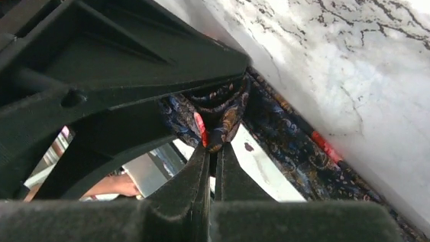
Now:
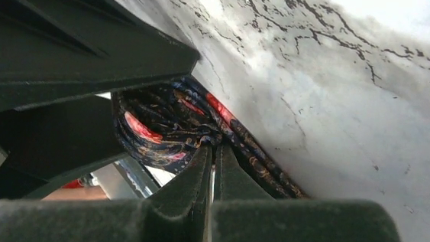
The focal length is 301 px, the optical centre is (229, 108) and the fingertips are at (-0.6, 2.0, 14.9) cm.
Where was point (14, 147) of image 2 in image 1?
[81, 129]
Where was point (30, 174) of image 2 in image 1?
[97, 151]
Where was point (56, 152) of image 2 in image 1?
[122, 134]
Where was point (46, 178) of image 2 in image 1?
[111, 155]
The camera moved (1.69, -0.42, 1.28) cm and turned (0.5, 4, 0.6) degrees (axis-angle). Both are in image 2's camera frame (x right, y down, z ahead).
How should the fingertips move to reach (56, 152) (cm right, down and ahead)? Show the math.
Same point in image 1: (122, 134)
Lens distortion: small
With the camera's turn undone = (122, 134) rotated by (-0.5, -4, -0.6) degrees = (98, 139)
Parallax in x = 98 - 56 = 42 px
Pixels from centre = 98 - 229 = -131 px
Depth = (focal length * move right - pixels from centre * move ahead) / parallax = (301 * 1.69 - (-131) * 1.28) / 42 = (508.69 - (-167.68)) / 42 = 676.37 / 42 = 16.1 cm
Right of the camera ≈ -9.4 cm
Down from the camera ≈ 2.4 cm
From the fingertips = (right, down, depth) - fingertips = (-9.4, 2.4, 16.1) - (-0.6, 2.0, 14.9) = (-8.8, 0.4, 1.2) cm
Is that point where the fingertips would close? no
